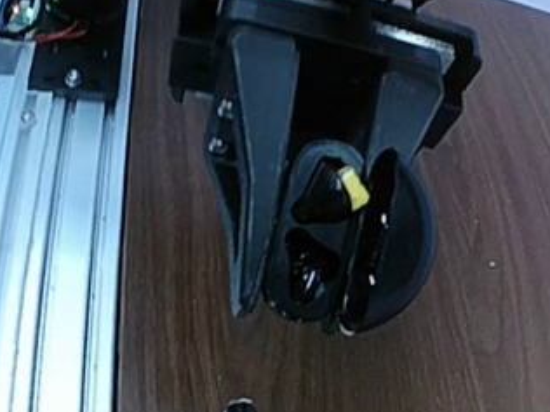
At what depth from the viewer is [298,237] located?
0.156m

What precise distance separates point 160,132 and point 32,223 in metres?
0.119

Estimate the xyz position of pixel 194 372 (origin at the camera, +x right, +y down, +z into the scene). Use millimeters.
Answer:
(-48, 101, 346)

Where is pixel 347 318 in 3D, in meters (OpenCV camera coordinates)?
(0.019, 0.028, 0.148)

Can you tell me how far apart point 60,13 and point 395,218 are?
0.382 meters

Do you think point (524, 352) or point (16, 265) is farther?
point (524, 352)

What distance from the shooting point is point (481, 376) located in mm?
403

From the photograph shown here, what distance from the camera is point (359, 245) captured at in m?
0.148

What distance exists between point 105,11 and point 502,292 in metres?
0.386

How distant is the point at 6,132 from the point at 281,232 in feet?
1.001

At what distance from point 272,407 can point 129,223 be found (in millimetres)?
151

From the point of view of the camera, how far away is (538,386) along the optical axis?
0.413 m

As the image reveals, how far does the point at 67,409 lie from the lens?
0.310 m

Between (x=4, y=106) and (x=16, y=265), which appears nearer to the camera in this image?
(x=16, y=265)

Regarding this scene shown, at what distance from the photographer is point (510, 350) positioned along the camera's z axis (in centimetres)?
42.2

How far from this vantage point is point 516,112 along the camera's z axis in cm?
56.7

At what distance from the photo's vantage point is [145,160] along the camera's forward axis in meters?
0.409

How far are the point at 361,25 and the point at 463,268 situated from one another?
12.34 inches

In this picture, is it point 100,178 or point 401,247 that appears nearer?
point 401,247

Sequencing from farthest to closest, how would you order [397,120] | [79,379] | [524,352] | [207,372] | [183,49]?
[524,352], [207,372], [79,379], [183,49], [397,120]

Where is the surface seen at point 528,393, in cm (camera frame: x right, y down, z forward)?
(19.5, 14.1, 40.8)

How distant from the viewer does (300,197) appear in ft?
0.508

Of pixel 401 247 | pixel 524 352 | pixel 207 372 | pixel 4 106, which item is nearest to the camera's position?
pixel 401 247
